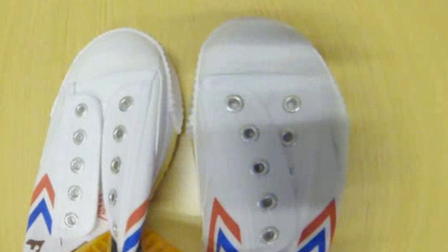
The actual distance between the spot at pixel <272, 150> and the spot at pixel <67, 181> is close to 11.0 centimetres.
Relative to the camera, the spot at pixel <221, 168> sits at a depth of 13.4 centimetres.
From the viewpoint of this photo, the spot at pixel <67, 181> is 12.6 centimetres away.
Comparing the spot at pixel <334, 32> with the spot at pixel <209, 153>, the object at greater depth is the spot at pixel <334, 32>.
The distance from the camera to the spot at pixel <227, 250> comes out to 12.1 centimetres.
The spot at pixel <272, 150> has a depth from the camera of 13.5 centimetres.
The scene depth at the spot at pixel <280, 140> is 13.6 centimetres.
